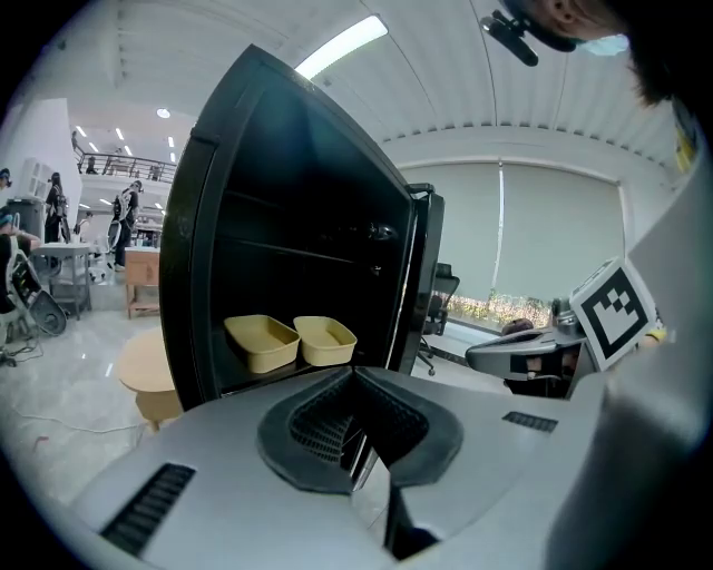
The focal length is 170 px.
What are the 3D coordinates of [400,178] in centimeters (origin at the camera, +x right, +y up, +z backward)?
(6.8, 16.5, -22.9)

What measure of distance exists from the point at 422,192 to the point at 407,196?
3.9 cm

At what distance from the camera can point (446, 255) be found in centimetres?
185.6

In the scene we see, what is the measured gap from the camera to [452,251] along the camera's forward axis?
181.1cm

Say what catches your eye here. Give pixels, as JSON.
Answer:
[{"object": "round wooden table", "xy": [149, 373]}]

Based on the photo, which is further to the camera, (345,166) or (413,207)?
(413,207)

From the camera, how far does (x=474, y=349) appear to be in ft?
0.536

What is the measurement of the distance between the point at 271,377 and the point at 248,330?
0.147 m

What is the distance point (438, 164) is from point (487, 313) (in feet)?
6.591

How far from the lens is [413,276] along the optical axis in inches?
12.17

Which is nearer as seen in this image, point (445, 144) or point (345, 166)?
point (345, 166)

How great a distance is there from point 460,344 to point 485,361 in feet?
5.865

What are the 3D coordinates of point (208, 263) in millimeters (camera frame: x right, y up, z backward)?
(-94, 14, -87)

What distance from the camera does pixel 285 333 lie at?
32.1cm

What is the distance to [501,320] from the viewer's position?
150.6 centimetres

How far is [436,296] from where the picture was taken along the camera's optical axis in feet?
5.562

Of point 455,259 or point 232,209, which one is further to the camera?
point 455,259

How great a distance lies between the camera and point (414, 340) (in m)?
0.337
